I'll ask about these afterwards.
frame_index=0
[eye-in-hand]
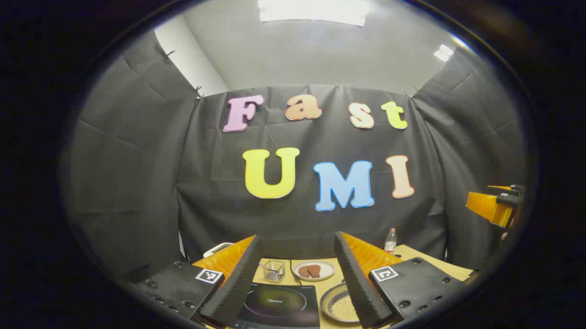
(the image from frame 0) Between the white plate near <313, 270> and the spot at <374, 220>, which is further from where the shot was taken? spot at <374, 220>
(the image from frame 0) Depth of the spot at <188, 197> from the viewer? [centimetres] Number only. 83
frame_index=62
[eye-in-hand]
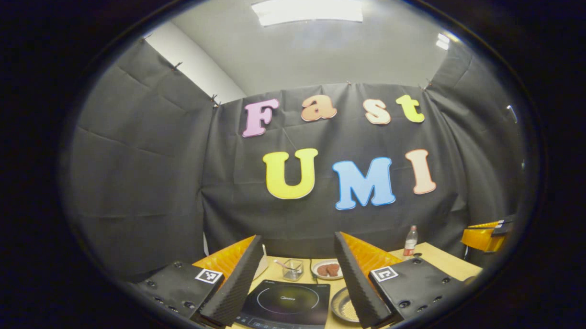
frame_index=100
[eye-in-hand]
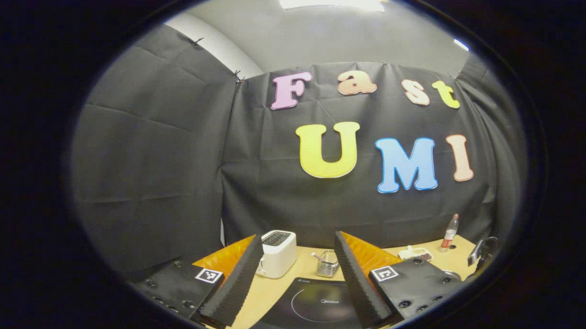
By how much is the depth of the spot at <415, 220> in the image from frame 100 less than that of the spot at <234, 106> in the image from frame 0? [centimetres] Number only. 54
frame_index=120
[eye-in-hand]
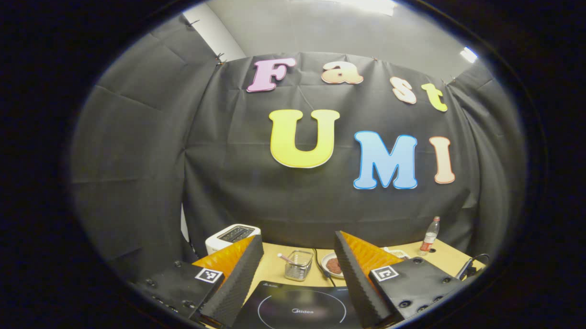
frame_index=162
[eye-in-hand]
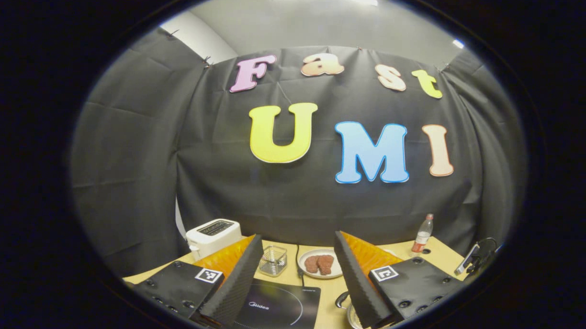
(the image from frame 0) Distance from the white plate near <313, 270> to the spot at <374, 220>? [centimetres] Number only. 48
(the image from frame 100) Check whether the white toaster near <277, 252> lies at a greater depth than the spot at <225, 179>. no
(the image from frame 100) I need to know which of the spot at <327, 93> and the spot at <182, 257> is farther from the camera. spot at <327, 93>
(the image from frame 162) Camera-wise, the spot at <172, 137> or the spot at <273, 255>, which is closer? spot at <273, 255>
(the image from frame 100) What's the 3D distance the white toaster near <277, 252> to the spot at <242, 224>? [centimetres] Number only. 49
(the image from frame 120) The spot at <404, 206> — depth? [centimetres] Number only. 60
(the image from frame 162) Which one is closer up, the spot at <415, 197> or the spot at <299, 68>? spot at <415, 197>
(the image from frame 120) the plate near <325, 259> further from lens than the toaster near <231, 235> yes
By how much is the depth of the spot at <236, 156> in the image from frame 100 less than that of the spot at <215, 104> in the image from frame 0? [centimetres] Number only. 19
